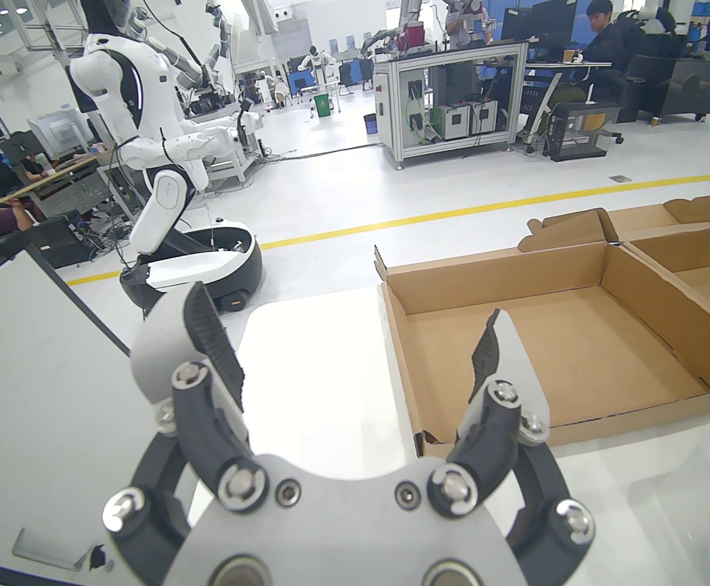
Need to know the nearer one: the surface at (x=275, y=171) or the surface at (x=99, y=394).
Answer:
The surface at (x=99, y=394)
